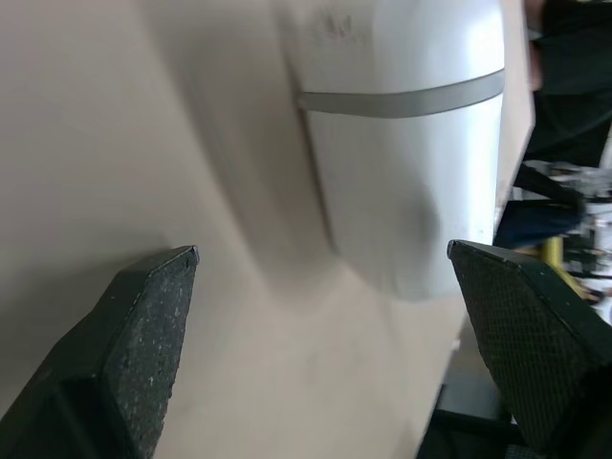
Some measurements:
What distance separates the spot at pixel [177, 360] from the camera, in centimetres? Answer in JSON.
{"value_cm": 8.5}
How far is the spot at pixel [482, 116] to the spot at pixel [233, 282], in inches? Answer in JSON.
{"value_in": 3.4}
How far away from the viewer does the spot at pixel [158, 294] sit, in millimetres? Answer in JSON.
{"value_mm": 74}
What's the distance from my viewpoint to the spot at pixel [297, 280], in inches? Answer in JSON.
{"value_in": 5.6}
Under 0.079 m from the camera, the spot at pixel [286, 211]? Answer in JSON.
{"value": false}
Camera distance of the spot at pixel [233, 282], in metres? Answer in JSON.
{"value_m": 0.119}
